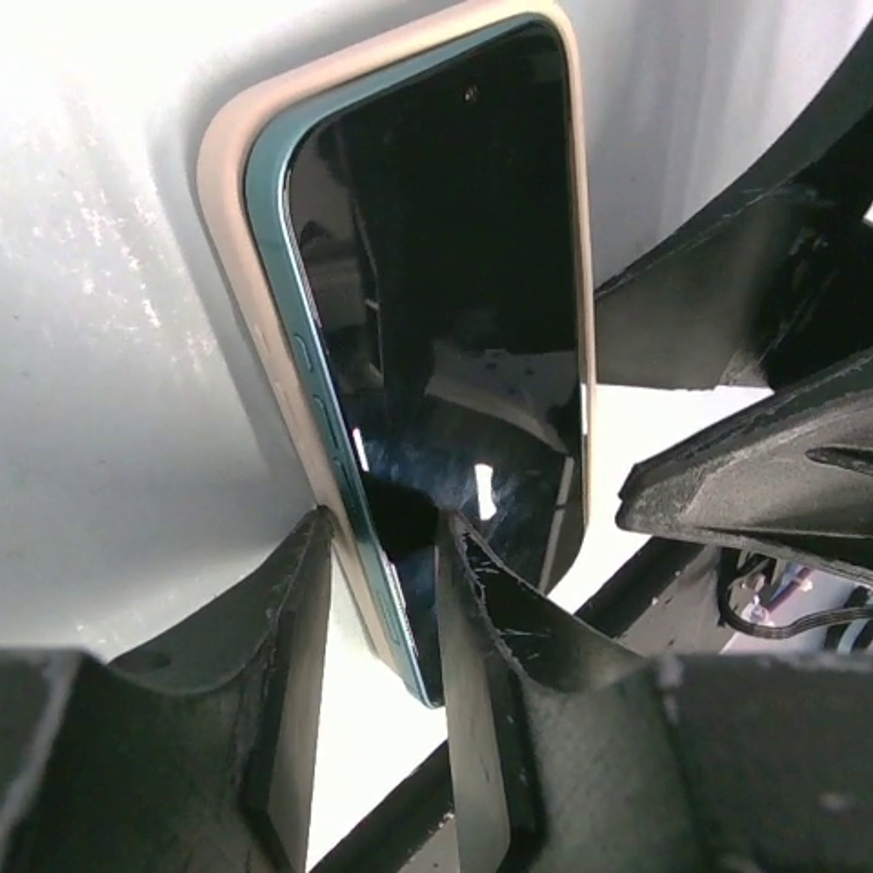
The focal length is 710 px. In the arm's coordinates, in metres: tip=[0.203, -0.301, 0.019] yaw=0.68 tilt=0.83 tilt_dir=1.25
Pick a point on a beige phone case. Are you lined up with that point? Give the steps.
Beige phone case: at (244, 117)
Where the gripper would land if it went straight down: (381, 526)
Offset right in the image: about -0.023 m
Offset up in the image: about 0.079 m
Image right, in the arm's axes = (cos(yaw), sin(yaw)) = (cos(0.68), sin(0.68)) = (0.778, 0.629)
Image up, in the arm's axes = (-sin(yaw), cos(yaw)) = (-0.629, 0.778)
Move = offset right * image right + offset up * image up = -0.023 * (0.778, 0.629) + 0.079 * (-0.629, 0.778) = (-0.068, 0.047) m
Target = tip + move = (0.203, -0.301) + (-0.068, 0.047) = (0.135, -0.254) m
Length of the move = sqrt((-0.068)^2 + 0.047^2) = 0.083 m
Lined up (within 0.02 m)? 0.083 >= 0.02, so no
